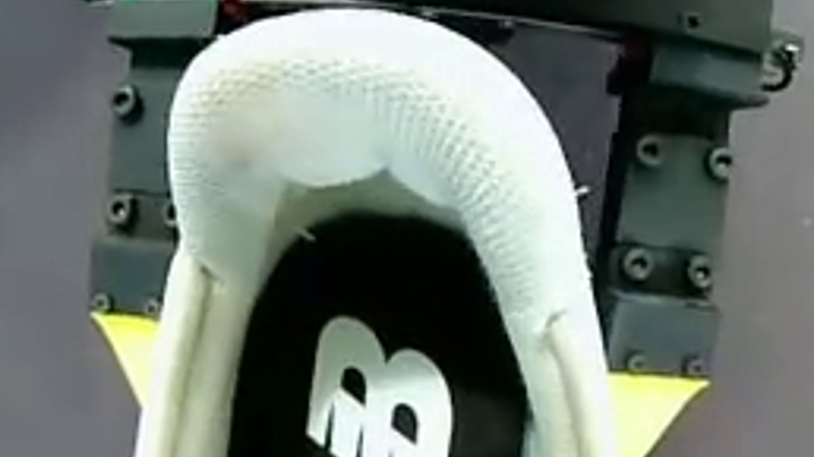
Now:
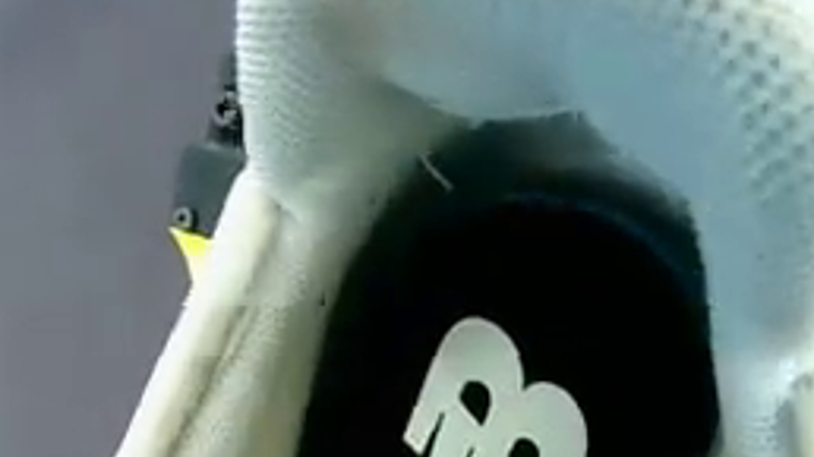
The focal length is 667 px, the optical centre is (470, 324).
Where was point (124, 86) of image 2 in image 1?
[9, 192]
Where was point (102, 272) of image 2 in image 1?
[22, 363]
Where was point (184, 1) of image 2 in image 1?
[49, 106]
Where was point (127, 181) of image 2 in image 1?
[29, 277]
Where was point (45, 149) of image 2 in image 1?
out of view
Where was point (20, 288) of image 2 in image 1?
out of view
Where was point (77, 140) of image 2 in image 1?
out of view
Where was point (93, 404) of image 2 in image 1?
out of view
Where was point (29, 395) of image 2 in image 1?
out of view
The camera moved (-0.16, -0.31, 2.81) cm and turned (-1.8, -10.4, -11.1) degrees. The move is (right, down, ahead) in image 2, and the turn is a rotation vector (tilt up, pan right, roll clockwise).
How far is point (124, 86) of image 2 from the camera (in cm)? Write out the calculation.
Same point in image 1: (9, 192)
Lens distortion: too large to triangulate
Depth ≈ 17.4 cm
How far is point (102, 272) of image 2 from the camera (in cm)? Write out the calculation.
Same point in image 1: (22, 363)
Lens distortion: too large to triangulate
Depth ≈ 16.4 cm
